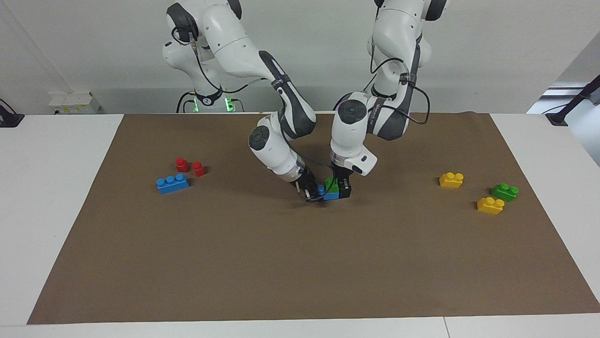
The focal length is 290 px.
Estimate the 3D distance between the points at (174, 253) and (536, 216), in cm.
119.9
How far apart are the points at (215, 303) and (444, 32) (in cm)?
178.0
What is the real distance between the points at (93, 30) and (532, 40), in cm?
250.2
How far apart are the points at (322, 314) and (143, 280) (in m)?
0.53
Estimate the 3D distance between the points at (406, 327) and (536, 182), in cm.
75.8
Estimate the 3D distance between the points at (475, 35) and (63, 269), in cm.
218.3
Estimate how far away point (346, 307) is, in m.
0.80
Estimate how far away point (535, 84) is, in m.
1.99
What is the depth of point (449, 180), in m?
1.02
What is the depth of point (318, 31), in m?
1.61
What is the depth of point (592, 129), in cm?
240.6
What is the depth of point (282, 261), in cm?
87.5
